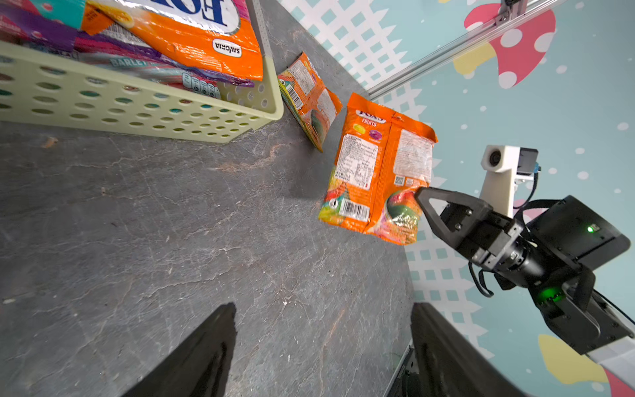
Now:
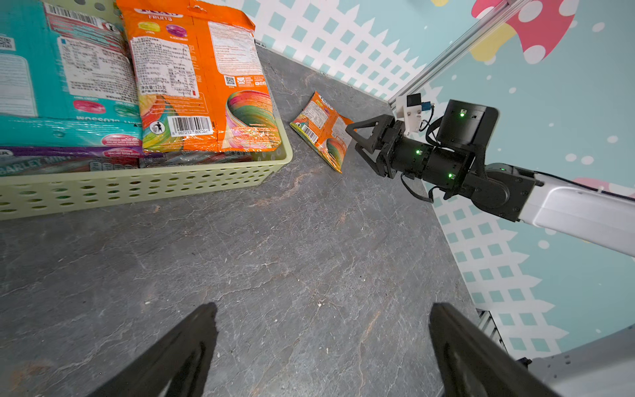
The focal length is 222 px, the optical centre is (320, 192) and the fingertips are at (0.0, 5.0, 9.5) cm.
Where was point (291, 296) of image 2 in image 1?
[253, 292]
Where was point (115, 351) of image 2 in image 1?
out of view
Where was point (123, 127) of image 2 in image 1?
out of view
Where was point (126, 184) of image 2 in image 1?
out of view
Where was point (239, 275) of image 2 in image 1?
[185, 261]
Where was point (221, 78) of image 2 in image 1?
out of view
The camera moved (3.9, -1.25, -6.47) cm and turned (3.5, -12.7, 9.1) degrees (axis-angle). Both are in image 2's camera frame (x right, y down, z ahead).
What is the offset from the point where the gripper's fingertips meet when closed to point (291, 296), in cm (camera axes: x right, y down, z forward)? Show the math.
Same point in image 1: (253, 292)
Lens distortion: small
With the camera's turn undone = (253, 292) rotated by (-3.5, 12.7, -9.1) degrees = (320, 311)
Parallax in x = 320 - 291 = 29 px
Pixels from centre = 320 - 320 = 0 px
Depth = (focal length · move right - pixels from centre · move ahead) / parallax = (222 · 3.9 - 0 · (-6.47)) / 29 = (865.8 - 0) / 29 = 865.8 / 29 = 29.9 cm
Right of the camera ≈ -3.9 cm
Down from the camera ≈ 13.0 cm
Offset = (right, down, depth) - fingertips = (-3.9, 13.0, 29.9) - (0.0, 5.0, 9.5) = (-3.9, 8.0, 20.4) cm
Between the fingers? no
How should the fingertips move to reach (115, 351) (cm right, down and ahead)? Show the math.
Same point in image 1: out of view, so can't triangulate
Estimated depth ≈ 19.0 cm
Right of the camera ≈ -17.5 cm
Down from the camera ≈ 12.8 cm
Offset = (right, down, depth) - fingertips = (-17.5, 12.8, 19.0) - (0.0, 5.0, 9.5) = (-17.5, 7.8, 9.5) cm
Between the fingers? no
